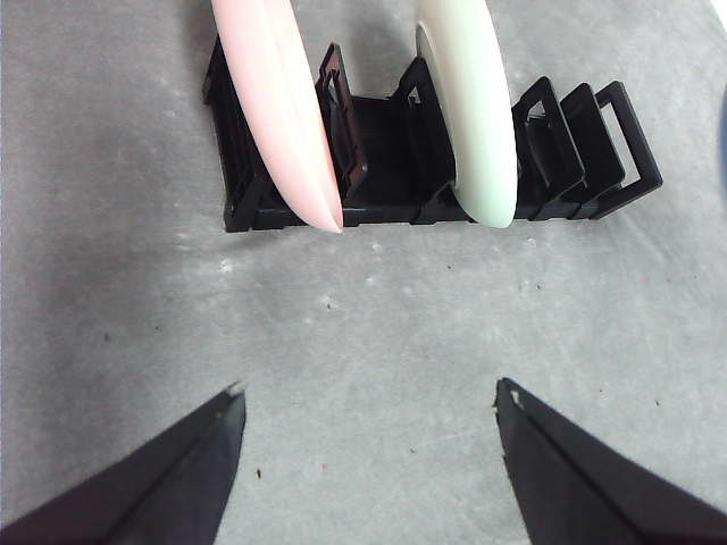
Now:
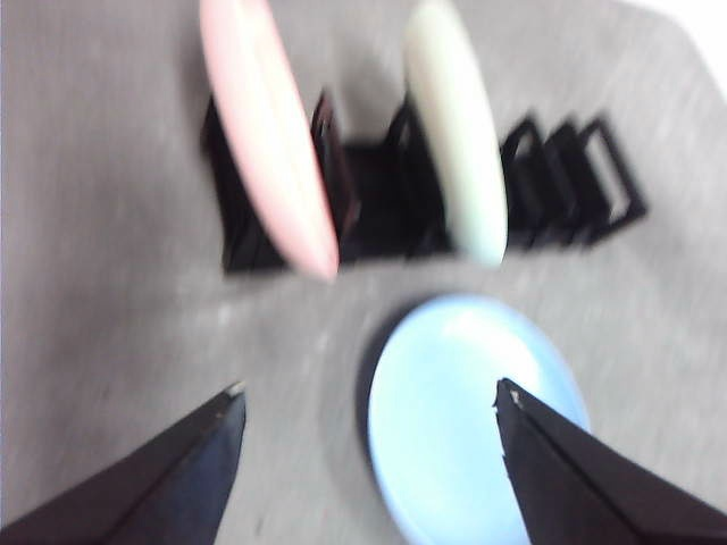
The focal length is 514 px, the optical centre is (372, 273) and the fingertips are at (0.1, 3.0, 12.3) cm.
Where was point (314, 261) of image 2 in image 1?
[318, 219]
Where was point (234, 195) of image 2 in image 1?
[238, 150]
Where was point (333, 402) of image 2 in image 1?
[334, 360]
